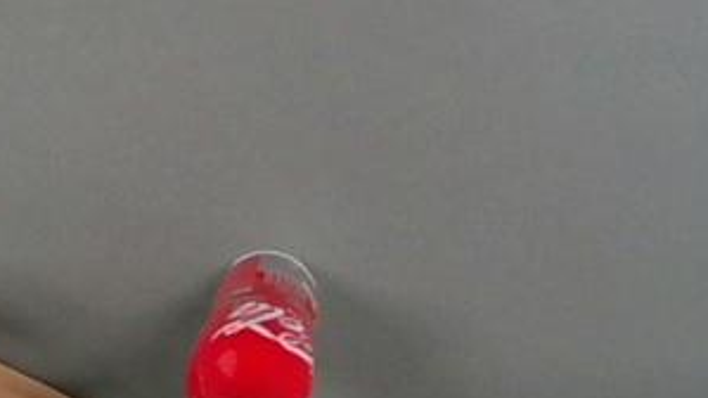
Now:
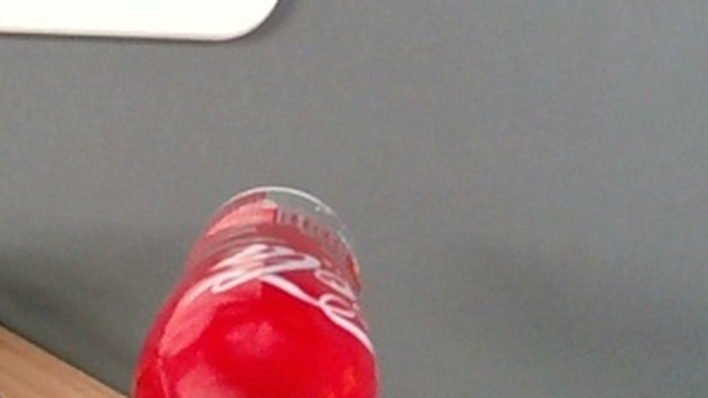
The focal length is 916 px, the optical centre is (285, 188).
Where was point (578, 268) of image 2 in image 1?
[468, 203]
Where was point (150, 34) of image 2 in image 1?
out of view
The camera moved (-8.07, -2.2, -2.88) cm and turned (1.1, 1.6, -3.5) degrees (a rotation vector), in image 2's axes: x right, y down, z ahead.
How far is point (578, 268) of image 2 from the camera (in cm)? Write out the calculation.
Match in image 1: (468, 203)
Lens distortion: small
Without the rotation = (468, 203) rotated by (-1.1, -1.6, 3.5) degrees = (440, 231)
Disparity in x = 440 - 578 = -138 px
Pixels from centre = 440 - 285 = 155 px
Depth = (focal length * move right - pixels from centre * move ahead) / disparity = (916 * (-8.07) - 155 * (-2.88)) / (-138) = (-7392.12 - (-446.4)) / (-138) = -6945.72 / (-138) = 50.3 cm
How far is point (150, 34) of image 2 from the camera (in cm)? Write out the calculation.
Match in image 1: out of view, so can't triangulate
Estimated depth ≈ 48.1 cm
